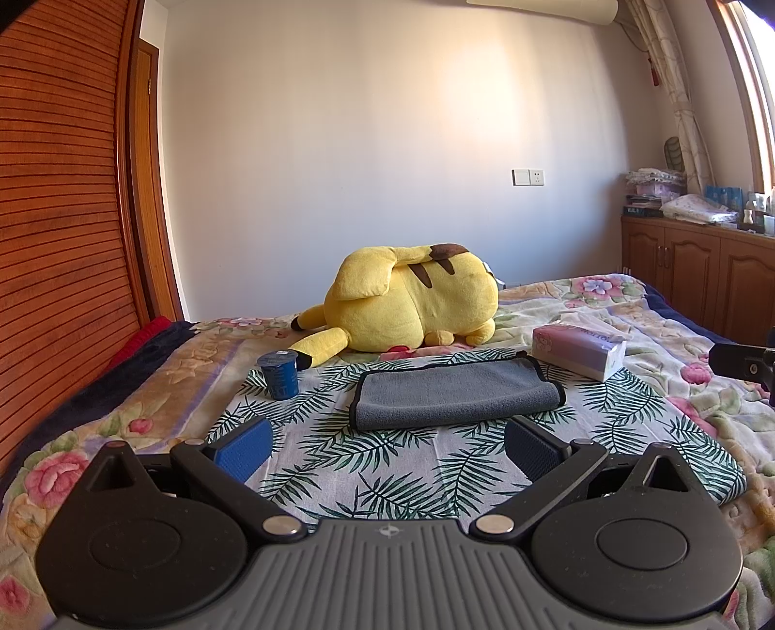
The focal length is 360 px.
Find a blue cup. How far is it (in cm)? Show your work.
Position in the image: (279, 375)
Endpoints: (263, 376), (297, 375)
Apparent size = √((297 - 263)² + (376 - 375)²) = 34 px
Real size ≈ 5.3 cm
Depth = focal length × real size / apparent size = 360 × 5.3 / 34 = 56.1 cm
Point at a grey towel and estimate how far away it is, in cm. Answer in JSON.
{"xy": [455, 393], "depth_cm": 50.8}
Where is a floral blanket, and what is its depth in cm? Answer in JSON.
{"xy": [678, 387], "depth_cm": 46.5}
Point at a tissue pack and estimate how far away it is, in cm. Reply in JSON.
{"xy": [578, 349], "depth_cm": 52.0}
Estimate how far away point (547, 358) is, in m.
0.582
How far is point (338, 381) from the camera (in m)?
0.597
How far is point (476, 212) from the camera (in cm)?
164.0
